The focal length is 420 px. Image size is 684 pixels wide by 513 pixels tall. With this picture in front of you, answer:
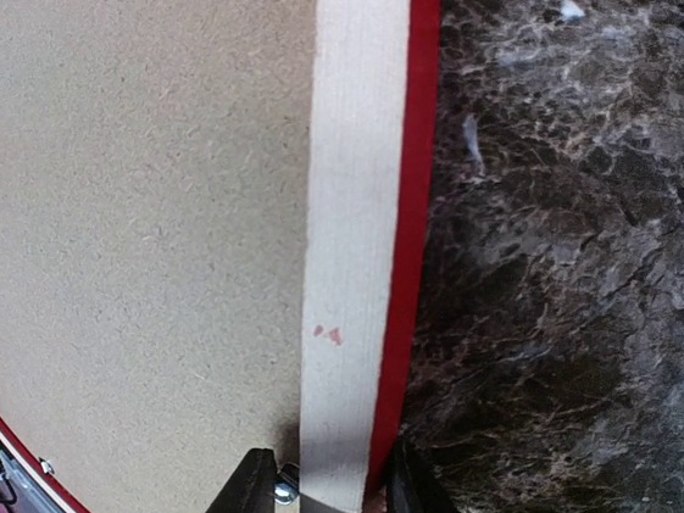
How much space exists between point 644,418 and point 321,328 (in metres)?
0.07

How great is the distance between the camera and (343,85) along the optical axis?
62 millimetres

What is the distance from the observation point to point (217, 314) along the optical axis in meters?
0.10

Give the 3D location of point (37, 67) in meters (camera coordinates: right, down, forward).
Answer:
(-0.111, -0.069, 0.114)

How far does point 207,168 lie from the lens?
92 mm

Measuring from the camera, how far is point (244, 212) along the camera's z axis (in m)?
0.09

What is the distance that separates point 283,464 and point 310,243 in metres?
0.07

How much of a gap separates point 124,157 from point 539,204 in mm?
103

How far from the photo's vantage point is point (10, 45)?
0.12m

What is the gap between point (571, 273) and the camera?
0.229ft

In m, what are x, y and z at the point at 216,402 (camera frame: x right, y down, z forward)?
(-0.035, 0.042, 0.110)

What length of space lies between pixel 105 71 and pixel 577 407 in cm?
14.7

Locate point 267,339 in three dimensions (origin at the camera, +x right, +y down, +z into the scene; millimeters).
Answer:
(-18, 20, 96)

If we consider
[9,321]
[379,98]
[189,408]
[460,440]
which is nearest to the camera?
[379,98]

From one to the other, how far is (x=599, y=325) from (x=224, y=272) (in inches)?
3.25

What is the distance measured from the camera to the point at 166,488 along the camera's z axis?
13.8 centimetres

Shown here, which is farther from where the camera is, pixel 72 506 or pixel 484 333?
pixel 72 506

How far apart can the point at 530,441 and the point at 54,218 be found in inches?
6.36

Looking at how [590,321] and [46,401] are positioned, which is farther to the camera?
[46,401]

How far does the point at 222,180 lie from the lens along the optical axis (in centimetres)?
9.1

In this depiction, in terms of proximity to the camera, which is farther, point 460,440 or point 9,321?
point 9,321

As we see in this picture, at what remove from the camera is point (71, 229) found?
121 mm

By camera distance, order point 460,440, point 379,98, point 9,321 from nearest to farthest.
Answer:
point 379,98 → point 460,440 → point 9,321
